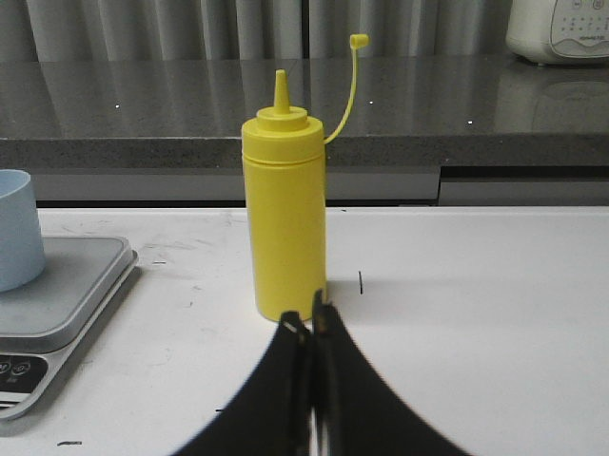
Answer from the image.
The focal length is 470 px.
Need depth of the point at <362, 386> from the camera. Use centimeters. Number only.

7.8

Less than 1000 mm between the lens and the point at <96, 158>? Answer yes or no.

yes

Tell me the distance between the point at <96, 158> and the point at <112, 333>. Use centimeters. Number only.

27.0

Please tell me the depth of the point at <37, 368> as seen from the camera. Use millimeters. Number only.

328

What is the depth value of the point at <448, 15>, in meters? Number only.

1.096

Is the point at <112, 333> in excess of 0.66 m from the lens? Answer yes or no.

no

